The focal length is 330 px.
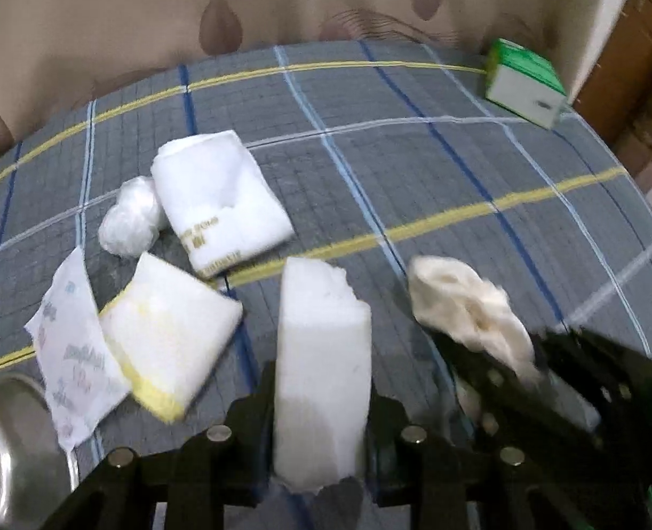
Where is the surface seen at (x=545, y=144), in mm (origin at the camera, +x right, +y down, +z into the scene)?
(257, -144, 301)

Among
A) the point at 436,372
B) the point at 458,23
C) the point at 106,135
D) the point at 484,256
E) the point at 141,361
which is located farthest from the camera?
the point at 458,23

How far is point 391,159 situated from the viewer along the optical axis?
0.249 metres

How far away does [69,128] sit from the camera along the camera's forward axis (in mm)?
239

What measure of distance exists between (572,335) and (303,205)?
0.627ft

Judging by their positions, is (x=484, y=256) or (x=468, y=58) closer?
(x=484, y=256)

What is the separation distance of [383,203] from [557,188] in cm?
20.1

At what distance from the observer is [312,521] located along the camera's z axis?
125 mm

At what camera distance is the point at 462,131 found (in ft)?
0.931

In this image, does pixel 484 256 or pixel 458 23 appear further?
pixel 458 23

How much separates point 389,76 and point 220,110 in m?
0.188

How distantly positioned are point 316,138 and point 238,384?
0.195m

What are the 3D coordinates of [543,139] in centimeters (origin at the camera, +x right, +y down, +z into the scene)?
(26.2, -15.4, 30.8)

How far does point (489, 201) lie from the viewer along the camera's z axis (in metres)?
0.239

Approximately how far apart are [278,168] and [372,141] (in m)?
0.083

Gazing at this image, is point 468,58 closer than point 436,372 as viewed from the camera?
No

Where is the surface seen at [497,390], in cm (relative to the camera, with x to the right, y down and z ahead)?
(7.9, 5.6, 12.7)

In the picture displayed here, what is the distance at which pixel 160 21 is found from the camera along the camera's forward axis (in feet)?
0.755

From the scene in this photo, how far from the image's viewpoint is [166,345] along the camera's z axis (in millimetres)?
144

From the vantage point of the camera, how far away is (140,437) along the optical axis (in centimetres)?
13.7

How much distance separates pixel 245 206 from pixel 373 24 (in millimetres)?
329

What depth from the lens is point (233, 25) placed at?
0.270 metres

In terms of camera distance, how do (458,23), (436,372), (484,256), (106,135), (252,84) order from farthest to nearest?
(458,23) > (252,84) > (106,135) > (484,256) > (436,372)
